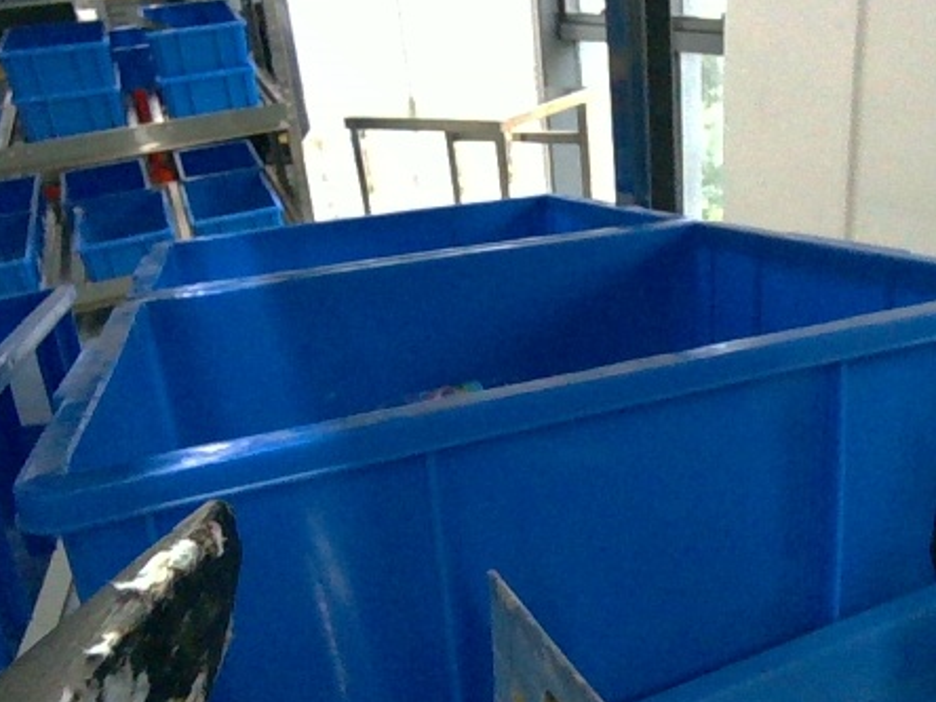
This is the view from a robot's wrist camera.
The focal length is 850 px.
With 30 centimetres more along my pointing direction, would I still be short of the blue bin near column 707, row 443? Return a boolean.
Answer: false
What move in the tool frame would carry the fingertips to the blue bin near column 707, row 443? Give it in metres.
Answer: 0.075 metres to the right, then 0.162 metres down, then 0.221 metres forward
